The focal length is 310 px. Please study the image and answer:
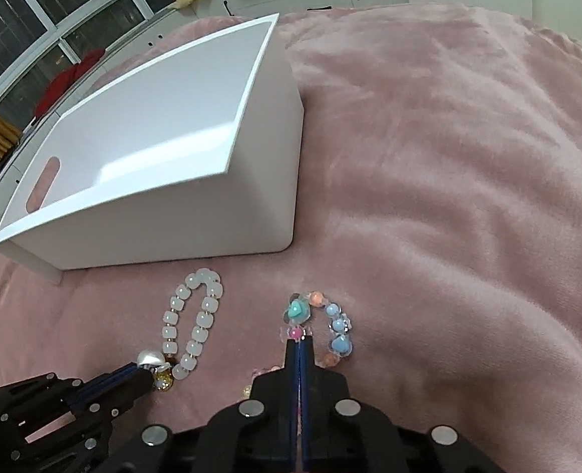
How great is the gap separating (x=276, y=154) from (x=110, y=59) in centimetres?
175.3

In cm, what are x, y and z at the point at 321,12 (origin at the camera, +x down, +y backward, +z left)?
(-39.8, -43.5, -4.8)

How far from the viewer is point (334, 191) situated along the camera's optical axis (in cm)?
19.9

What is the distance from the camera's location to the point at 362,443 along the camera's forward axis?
0.190 ft

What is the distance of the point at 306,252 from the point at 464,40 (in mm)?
262

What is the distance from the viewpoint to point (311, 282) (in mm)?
170

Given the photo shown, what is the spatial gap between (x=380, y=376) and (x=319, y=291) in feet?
0.186

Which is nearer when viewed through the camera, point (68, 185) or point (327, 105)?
point (327, 105)

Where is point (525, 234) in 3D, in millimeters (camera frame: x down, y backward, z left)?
(-4, -125, -120)

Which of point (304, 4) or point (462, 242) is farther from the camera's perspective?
point (304, 4)

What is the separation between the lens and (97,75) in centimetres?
125.5

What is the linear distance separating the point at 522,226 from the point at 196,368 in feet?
0.672

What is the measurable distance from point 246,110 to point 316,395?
121mm

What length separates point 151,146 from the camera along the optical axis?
12.77 inches

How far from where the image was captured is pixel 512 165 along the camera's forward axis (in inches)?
5.53

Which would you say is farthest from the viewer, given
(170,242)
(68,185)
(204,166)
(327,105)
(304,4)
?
(304,4)

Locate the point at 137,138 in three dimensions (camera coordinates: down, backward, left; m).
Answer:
(-0.117, -0.314, 0.178)

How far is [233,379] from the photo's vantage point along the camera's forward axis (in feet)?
0.518

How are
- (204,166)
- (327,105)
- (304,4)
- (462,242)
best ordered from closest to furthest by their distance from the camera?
(204,166)
(462,242)
(327,105)
(304,4)

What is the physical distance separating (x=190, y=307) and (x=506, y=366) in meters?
0.190

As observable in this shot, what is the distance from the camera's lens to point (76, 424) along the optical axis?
0.113 metres

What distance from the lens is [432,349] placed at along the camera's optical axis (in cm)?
12.3

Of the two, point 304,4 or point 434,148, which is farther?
point 304,4
